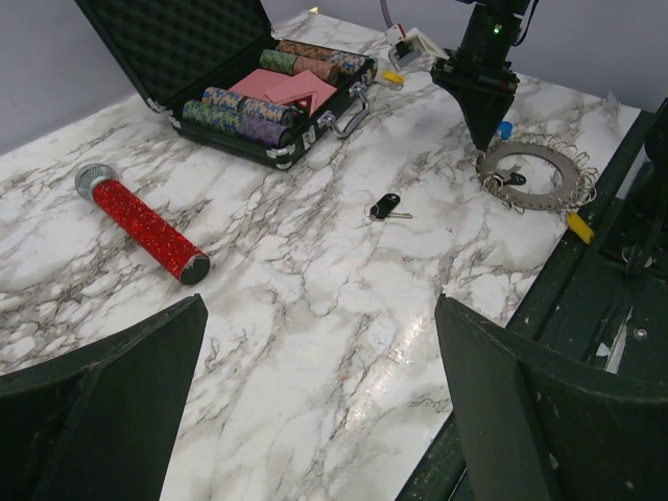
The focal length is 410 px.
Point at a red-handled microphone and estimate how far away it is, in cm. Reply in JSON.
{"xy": [96, 183], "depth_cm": 49.2}
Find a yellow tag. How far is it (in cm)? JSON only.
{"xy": [388, 77], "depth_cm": 71.4}
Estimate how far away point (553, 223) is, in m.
0.486
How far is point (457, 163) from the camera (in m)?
0.562
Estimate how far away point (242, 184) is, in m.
0.547
